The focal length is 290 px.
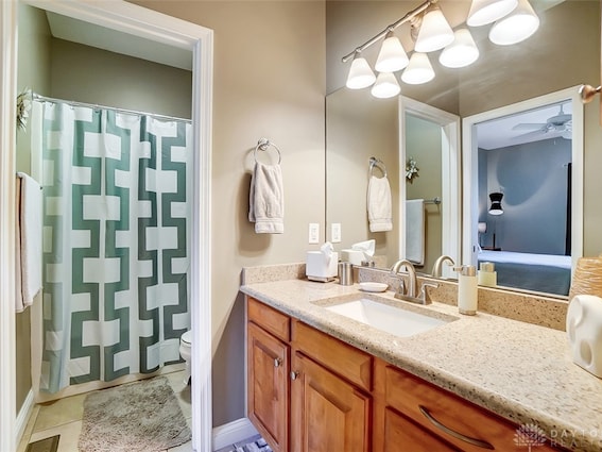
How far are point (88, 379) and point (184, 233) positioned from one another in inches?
48.1

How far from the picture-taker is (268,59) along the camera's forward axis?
66.8 inches

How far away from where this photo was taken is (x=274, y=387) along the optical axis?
4.37ft

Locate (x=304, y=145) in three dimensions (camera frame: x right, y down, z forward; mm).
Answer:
(16, -498, 1816)

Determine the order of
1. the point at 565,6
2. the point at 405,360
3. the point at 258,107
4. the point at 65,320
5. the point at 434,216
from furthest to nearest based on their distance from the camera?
1. the point at 65,320
2. the point at 258,107
3. the point at 434,216
4. the point at 565,6
5. the point at 405,360

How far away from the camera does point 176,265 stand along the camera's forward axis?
2413mm

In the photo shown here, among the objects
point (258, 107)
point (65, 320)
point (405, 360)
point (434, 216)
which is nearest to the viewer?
point (405, 360)

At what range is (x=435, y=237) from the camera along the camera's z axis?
1.37 m

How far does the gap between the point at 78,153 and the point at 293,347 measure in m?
2.03

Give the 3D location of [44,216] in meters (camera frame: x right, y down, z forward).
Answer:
(-1.72, -0.06, 1.91)

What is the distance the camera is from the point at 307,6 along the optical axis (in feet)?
6.07

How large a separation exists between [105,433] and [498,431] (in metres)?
1.95

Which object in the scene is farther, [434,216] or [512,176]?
[434,216]

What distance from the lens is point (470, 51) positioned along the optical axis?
1.20 m

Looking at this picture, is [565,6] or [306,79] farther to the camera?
[306,79]

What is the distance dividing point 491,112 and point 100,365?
278cm

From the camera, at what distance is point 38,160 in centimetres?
188

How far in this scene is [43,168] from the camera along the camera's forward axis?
1.91 m

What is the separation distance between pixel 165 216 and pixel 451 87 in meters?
2.11

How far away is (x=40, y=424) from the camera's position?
1679 mm

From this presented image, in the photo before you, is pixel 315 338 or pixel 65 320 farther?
pixel 65 320

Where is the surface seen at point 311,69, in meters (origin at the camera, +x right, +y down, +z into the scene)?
(0.06, -0.99, 1.87)

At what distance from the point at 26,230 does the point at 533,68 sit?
2146 mm
